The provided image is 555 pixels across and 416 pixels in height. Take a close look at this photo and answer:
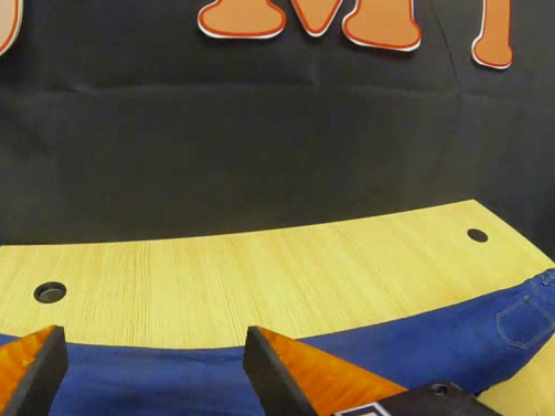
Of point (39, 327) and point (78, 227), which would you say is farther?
point (78, 227)

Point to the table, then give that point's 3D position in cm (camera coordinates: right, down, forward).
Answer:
[220,277], at (-9.1, 13.3, 57.9)

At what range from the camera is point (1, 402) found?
67 mm

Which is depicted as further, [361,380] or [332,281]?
[332,281]

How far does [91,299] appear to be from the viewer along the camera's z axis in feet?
1.602

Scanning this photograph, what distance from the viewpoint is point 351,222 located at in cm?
76.0

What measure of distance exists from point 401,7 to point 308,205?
44.2 cm

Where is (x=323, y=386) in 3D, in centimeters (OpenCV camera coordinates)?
(2.2, 7.0, 11.1)

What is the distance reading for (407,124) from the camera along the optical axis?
0.627 metres

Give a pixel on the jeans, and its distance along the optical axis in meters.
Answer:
(163, 398), 0.353 meters

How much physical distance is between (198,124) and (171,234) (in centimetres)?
25.8

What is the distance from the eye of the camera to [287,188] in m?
0.648

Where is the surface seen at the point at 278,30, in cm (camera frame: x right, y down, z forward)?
(2.0, -27.6, 44.1)

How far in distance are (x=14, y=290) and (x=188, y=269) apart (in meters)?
0.309

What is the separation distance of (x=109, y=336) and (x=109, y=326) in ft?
0.071

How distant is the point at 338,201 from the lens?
70.9 cm

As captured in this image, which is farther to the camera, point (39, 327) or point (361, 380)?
point (39, 327)

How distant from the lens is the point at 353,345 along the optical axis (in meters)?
0.466

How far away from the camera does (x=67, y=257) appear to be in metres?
0.559
